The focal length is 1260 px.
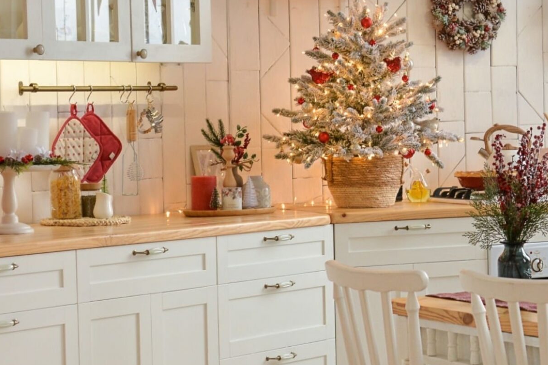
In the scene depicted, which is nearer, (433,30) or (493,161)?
(493,161)

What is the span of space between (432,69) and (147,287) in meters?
1.78

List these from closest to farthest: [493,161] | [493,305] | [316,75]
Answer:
[493,305]
[493,161]
[316,75]

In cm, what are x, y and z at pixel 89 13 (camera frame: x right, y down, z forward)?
(-57, -52, 397)

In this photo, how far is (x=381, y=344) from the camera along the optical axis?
4330 millimetres

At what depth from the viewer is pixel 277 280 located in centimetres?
404

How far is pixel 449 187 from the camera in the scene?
4.87 meters

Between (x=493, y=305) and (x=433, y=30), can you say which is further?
(x=433, y=30)

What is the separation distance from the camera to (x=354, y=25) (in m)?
4.36

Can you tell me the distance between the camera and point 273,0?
15.4ft

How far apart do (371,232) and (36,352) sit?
126cm

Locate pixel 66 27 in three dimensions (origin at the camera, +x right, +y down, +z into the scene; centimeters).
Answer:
(-63, -47, 390)

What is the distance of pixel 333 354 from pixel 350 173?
0.63 meters

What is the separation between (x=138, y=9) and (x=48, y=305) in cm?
110

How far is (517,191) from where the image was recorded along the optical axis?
316 centimetres

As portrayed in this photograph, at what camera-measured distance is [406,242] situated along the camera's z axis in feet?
14.0

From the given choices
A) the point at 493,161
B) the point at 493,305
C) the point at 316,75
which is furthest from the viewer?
the point at 316,75

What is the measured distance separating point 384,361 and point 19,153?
141cm

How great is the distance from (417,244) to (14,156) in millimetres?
1393

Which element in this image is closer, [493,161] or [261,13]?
[493,161]

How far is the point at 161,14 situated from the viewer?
4.16 metres

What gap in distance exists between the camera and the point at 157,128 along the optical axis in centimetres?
446

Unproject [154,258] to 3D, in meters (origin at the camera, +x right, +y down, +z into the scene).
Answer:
(-0.35, 0.22, 3.72)
